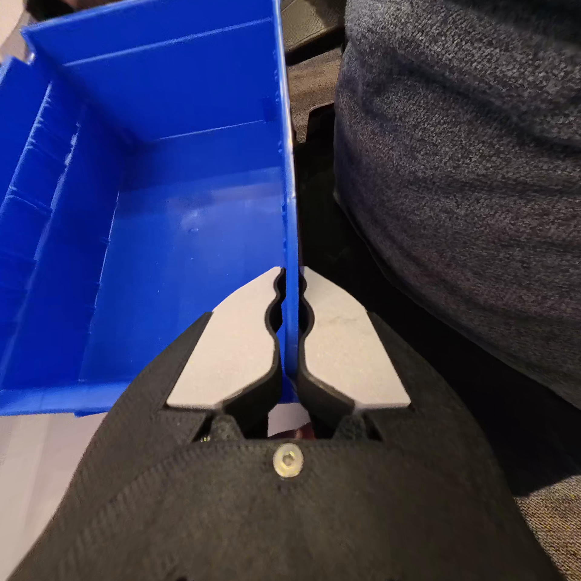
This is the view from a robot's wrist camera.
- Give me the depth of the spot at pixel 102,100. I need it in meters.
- That's 0.240 m.
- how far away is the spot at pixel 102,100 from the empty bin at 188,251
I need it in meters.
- I get 0.175 m.
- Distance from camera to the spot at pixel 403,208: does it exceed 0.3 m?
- No.
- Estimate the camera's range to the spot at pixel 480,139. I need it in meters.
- Its depth is about 0.139 m.
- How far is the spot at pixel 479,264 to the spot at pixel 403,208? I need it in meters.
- My estimate is 0.057 m.
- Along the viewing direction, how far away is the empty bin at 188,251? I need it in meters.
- The empty bin at 188,251 sits about 0.229 m away.
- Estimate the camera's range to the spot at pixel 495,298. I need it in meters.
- About 0.143 m from the camera.
